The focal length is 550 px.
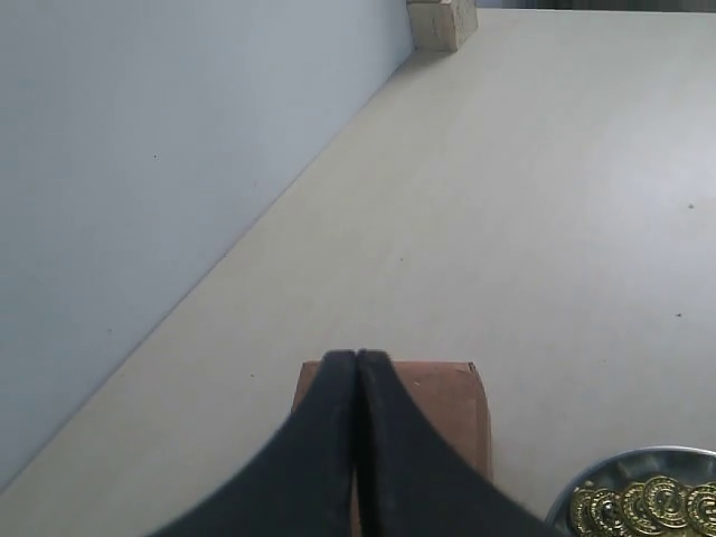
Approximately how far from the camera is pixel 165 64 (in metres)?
0.568

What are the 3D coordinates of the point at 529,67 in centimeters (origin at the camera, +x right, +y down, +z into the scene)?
(25.7, -26.1, 82.1)

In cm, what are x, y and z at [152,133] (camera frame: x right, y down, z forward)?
(-21.3, -11.5, 58.1)

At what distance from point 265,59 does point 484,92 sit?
32.5 centimetres

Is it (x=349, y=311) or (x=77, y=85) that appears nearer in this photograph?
(x=77, y=85)

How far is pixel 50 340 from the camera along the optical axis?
1.817 ft

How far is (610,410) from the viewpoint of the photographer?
44.9cm

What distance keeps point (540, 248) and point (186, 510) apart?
1.387ft

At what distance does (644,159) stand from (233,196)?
0.489 m

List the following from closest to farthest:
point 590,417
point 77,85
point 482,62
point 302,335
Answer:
point 590,417 → point 77,85 → point 302,335 → point 482,62

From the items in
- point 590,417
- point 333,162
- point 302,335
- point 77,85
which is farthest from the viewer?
point 333,162

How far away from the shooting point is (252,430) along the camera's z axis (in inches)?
20.71

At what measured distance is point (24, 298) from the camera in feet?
1.703

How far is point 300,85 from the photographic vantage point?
0.746 m

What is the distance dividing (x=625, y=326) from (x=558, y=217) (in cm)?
15.0

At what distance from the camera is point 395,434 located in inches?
3.26

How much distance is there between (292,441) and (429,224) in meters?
0.581

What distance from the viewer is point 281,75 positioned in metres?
0.711

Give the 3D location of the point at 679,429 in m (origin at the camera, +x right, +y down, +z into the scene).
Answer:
(0.247, 0.142, 0.425)

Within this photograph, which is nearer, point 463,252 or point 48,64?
point 48,64

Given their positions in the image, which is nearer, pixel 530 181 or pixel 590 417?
pixel 590 417

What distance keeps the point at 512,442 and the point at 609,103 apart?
474mm

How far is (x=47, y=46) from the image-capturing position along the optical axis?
46.9 cm
